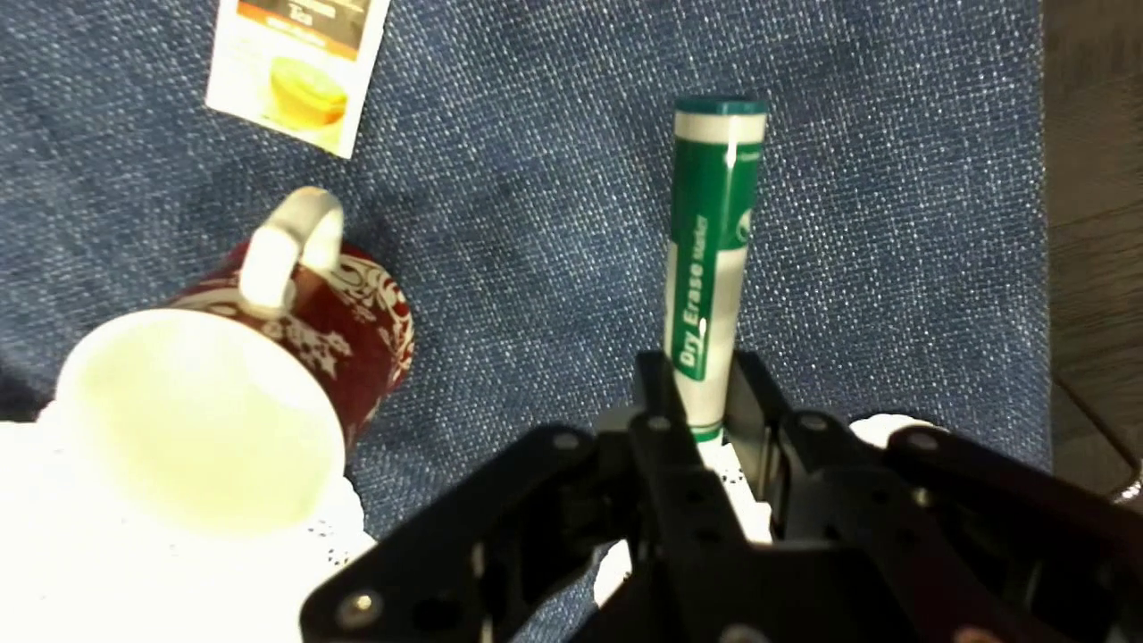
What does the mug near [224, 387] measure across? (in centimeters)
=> approximately 8cm
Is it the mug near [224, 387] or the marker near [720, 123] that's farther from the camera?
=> the mug
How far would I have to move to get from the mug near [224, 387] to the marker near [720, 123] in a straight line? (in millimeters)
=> approximately 199mm
